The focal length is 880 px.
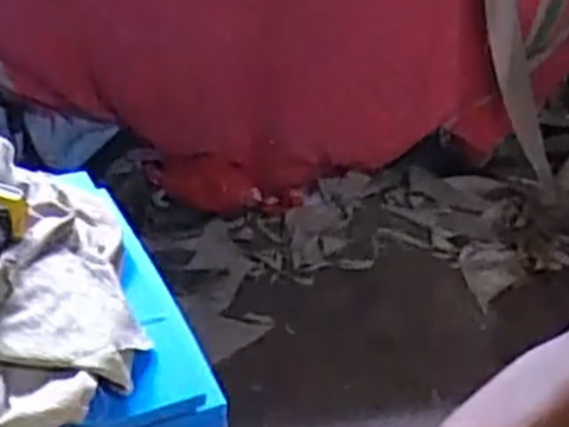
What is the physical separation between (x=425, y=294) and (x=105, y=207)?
36.26 inches

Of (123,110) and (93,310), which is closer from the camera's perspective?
(93,310)

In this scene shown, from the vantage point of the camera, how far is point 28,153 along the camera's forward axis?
6.927 feet

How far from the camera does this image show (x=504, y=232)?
215.8cm

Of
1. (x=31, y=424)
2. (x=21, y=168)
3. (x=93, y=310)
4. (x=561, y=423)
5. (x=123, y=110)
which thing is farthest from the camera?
(x=123, y=110)

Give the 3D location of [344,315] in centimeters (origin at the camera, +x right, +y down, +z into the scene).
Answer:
(13.2, 22.4, 193.1)

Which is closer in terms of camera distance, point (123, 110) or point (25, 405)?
point (25, 405)

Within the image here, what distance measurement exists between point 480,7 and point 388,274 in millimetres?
657

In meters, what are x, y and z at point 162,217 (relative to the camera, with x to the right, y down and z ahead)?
(-0.288, 0.010, 2.082)

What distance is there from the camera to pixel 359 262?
207.7 centimetres

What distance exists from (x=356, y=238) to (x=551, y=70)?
2.088ft

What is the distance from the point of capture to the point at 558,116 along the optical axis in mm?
2293

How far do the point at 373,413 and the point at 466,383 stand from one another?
20.5cm

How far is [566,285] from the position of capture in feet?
6.544

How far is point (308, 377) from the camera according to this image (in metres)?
1.747

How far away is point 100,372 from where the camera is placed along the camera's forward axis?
101.1 centimetres

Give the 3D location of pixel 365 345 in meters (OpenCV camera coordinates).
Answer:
(0.170, 0.278, 1.843)

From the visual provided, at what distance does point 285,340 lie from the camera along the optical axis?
185.5 centimetres

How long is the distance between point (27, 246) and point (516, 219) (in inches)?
54.86

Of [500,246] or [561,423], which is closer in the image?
[561,423]

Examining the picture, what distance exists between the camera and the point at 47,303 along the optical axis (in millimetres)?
1076

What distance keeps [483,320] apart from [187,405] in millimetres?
1000

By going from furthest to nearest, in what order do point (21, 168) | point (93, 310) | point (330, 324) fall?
1. point (330, 324)
2. point (21, 168)
3. point (93, 310)
